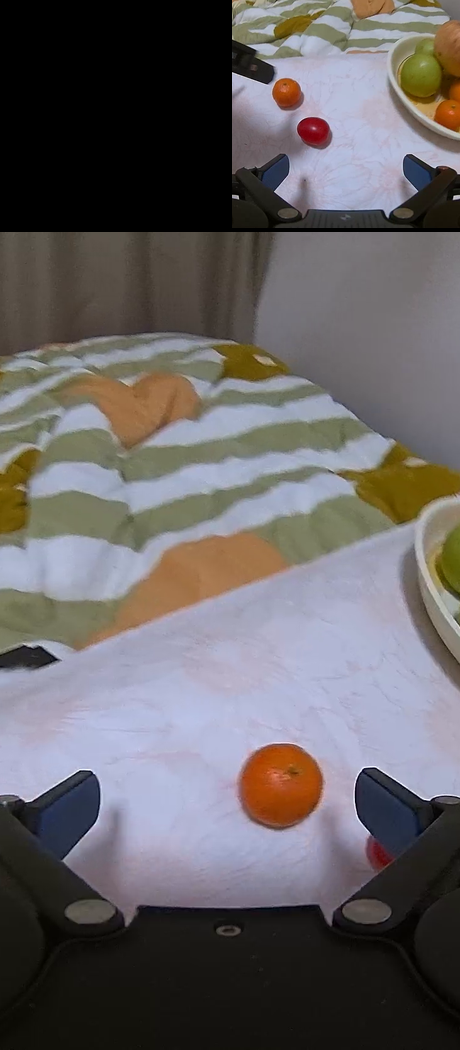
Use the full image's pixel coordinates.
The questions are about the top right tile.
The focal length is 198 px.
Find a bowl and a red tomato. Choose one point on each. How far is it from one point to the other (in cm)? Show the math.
Bowl: at (395, 74), depth ≈ 24.5 cm
Red tomato: at (313, 130), depth ≈ 20.1 cm
Difference in the image plane ≈ 11.7 cm
Depth difference = 24.5 - 20.1 = 4.4 cm
Total distance = √(difference in the image plane² + depth difference²) = √(11.7² + 4.4²) = 12.5 cm
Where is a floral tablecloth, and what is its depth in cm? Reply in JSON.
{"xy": [355, 105], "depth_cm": 24.7}
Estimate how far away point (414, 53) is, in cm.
27.4
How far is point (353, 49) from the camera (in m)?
0.602
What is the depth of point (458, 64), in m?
0.193
